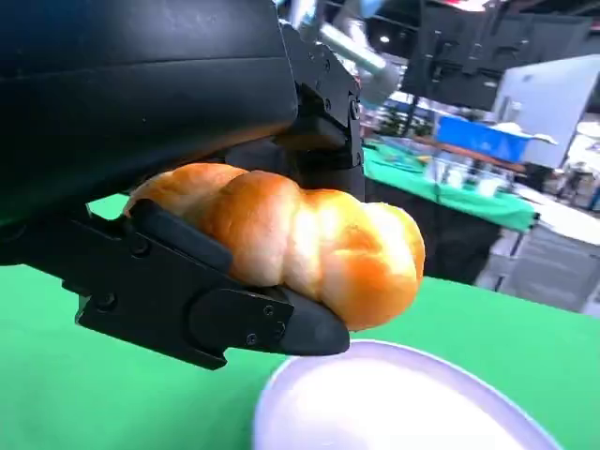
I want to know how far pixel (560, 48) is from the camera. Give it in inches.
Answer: 83.2 inches
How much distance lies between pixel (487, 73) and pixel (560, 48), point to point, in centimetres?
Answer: 38.8 centimetres
